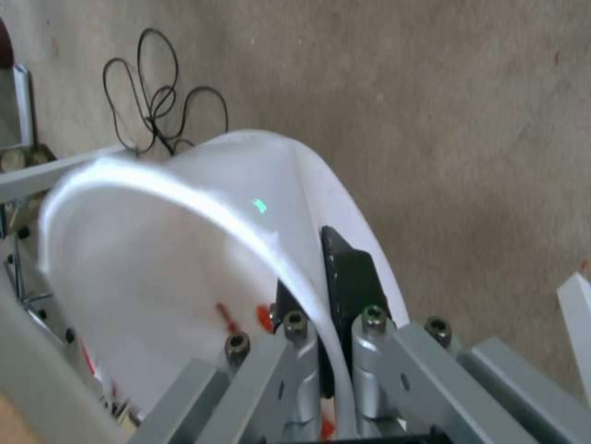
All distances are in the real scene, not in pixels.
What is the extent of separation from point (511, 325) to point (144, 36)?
1.210 metres

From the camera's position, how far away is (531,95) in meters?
0.574

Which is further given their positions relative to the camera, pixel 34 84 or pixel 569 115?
pixel 34 84

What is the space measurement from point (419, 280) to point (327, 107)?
41.1 centimetres

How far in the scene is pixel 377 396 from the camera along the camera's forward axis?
0.307ft

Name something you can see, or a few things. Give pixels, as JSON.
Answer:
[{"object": "container", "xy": [184, 247]}]

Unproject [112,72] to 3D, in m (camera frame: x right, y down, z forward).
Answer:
(-0.666, -0.405, 1.065)

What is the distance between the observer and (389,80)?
0.679 metres

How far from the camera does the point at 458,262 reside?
2.374ft

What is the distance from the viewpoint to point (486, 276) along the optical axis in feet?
2.314

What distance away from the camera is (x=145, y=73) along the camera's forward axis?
3.272 ft

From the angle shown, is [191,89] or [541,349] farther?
[191,89]

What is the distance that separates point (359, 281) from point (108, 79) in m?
1.272

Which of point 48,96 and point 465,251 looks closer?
point 465,251

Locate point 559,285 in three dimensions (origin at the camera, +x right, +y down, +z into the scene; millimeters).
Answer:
(566, 102, 642)

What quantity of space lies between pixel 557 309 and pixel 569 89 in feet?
1.149

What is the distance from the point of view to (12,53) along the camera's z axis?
129.5 cm

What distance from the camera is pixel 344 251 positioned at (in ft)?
0.408
